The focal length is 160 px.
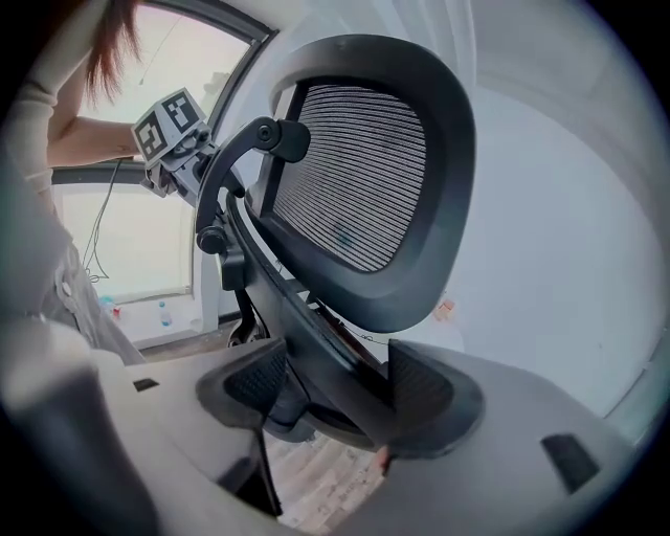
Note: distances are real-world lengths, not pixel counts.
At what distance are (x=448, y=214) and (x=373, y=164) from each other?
0.195 ft

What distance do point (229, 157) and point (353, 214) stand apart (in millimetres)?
111

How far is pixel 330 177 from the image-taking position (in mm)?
110

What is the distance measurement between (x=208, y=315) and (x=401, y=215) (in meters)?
1.12

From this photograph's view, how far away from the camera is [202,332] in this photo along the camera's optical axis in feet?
2.59

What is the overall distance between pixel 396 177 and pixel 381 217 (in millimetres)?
29

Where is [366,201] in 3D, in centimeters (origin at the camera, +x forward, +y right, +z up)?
(10.2, 2.1, 4.4)

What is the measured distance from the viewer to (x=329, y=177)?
0.11m

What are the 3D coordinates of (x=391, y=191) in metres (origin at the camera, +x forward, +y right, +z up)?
(0.096, 0.036, 0.050)

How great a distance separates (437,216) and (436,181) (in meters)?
0.02

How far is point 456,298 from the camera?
31.12 inches

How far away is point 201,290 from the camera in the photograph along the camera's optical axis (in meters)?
0.68

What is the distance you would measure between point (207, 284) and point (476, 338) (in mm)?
1602

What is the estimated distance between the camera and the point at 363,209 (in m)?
0.10

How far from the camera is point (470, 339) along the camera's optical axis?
766 mm

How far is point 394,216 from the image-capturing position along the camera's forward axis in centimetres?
9.7

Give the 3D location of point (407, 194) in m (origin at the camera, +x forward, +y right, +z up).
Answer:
(0.091, 0.046, 0.046)

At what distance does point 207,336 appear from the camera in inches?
32.25
